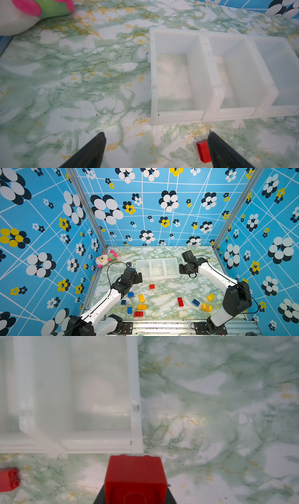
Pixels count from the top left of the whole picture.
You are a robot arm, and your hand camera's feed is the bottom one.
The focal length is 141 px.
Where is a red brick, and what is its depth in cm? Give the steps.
Position in the image: (134, 475)
Edge pixels: (105, 497), (164, 497)
Apparent size = 164 - 105 = 59 px
True size ≈ 2.9 cm
Depth = focal length · true size / apparent size = 141 · 2.9 / 59 = 6.9 cm
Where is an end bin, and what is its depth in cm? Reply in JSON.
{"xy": [133, 375], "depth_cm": 13.2}
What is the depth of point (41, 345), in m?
0.16
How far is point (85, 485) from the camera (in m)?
0.23
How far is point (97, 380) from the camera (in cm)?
21.3
